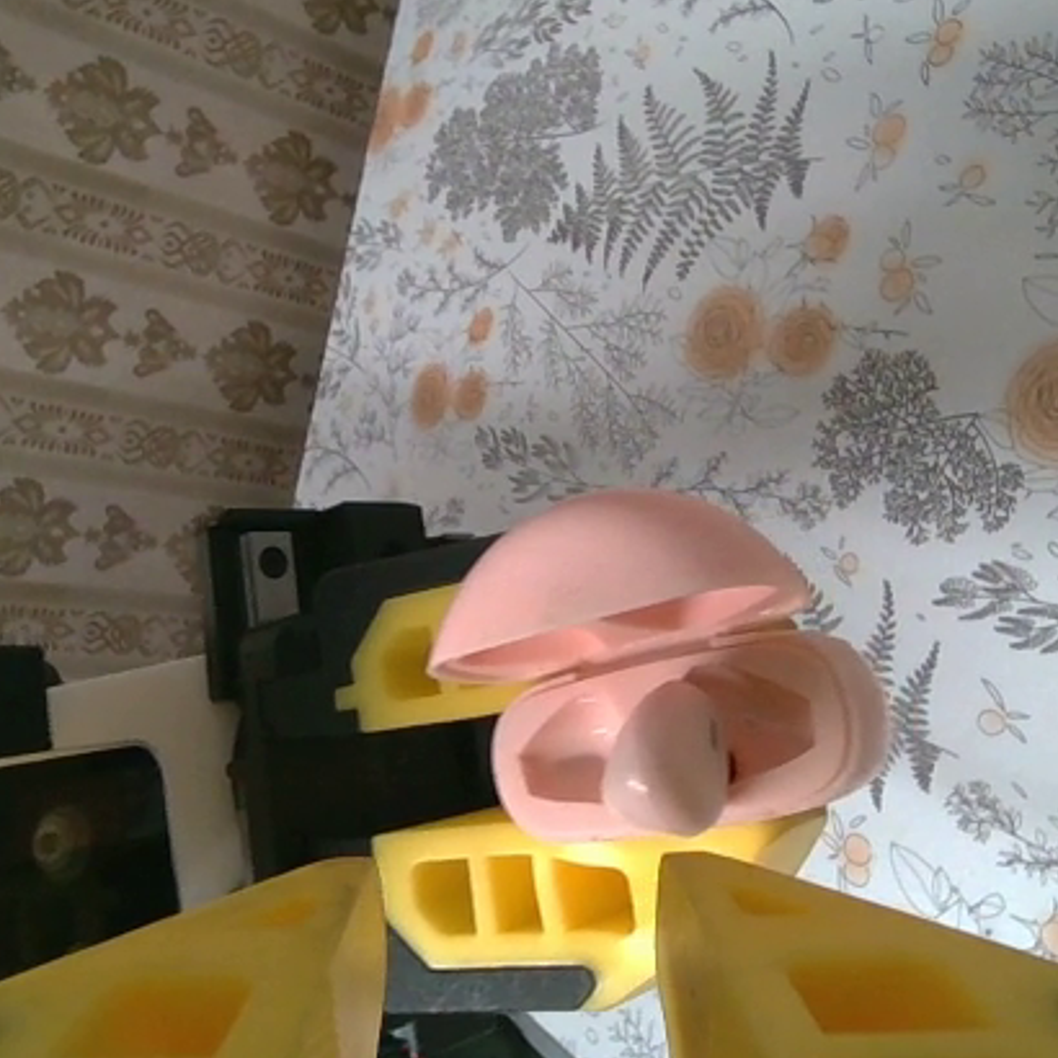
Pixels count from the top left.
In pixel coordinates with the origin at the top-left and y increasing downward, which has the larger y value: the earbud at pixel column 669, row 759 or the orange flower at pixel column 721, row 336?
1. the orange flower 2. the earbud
2. the earbud
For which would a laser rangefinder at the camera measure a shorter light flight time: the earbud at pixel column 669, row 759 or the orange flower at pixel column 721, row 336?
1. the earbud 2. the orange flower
1. the earbud
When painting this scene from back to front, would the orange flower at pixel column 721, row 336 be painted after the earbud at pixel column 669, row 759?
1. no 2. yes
1. no
